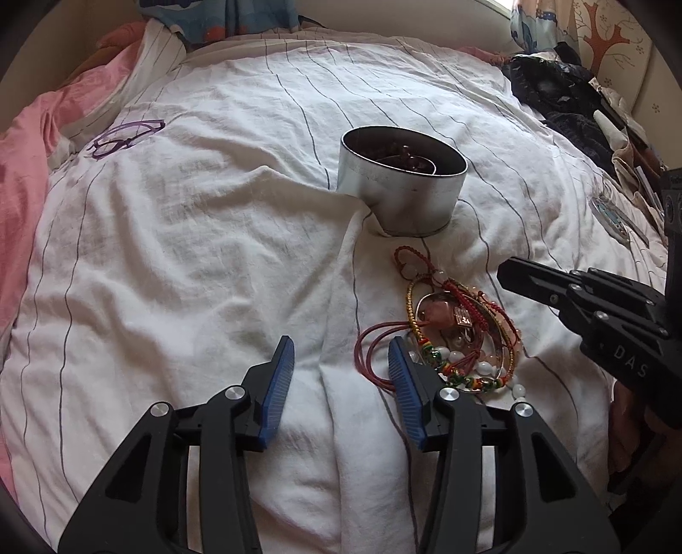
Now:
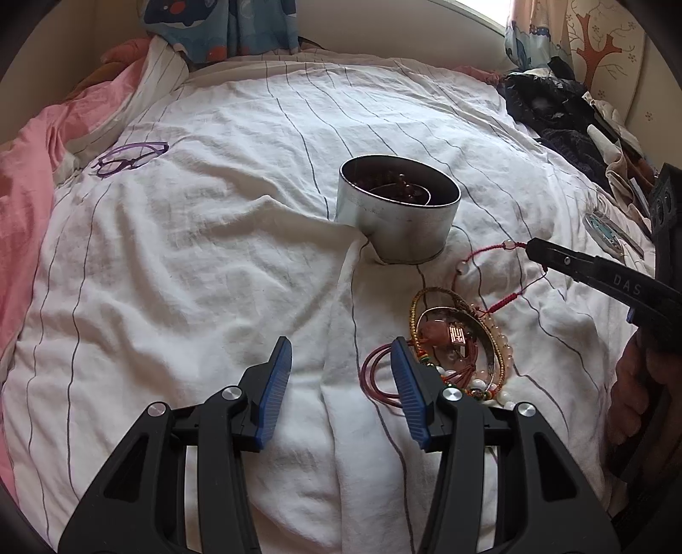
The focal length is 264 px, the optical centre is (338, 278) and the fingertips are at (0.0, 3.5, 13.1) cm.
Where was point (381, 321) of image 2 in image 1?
[384, 296]
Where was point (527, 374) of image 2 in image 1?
[536, 356]
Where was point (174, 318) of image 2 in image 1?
[166, 294]
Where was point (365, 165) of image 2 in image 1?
[367, 136]
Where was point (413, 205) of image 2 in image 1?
[418, 173]
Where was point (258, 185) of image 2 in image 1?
[256, 156]
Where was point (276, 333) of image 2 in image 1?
[273, 312]
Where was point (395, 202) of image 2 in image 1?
[400, 170]
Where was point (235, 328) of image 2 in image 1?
[231, 307]
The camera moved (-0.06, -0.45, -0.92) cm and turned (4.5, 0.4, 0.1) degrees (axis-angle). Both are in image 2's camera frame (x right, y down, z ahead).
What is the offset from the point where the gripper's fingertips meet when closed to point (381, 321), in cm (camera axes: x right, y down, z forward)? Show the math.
Same point in image 1: (384, 296)
Lens distortion: small
Corrected for the turn = (384, 296) rotated by (-4.5, -0.4, -0.1) degrees = (383, 317)
Disparity in y = 317 - 321 = -4 px, too small to triangulate
Depth by eye ≈ 15.6 cm
Right of the camera = (x - centre x) · depth / focal length = (381 - 338) · 15.6 / 264 = 2.5 cm
Down from the camera = (y - centre y) · depth / focal length = (321 - 278) · 15.6 / 264 = 2.5 cm
From the fingertips = (right, down, depth) - fingertips = (2.5, 2.5, 15.6) - (0.0, 3.5, 13.1) = (2.5, -1.0, 2.5) cm
Would closing now pinch that exact spot? no
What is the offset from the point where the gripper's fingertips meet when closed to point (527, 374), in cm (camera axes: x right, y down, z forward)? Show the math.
Same point in image 1: (536, 356)
Lens distortion: too large to triangulate
Depth by eye ≈ 13.2 cm
Right of the camera ≈ 12.4 cm
Down from the camera ≈ 6.4 cm
From the fingertips = (right, down, depth) - fingertips = (12.4, 6.4, 13.2) - (0.0, 3.5, 13.1) = (12.4, 2.9, 0.1) cm
Would closing now pinch that exact spot? no
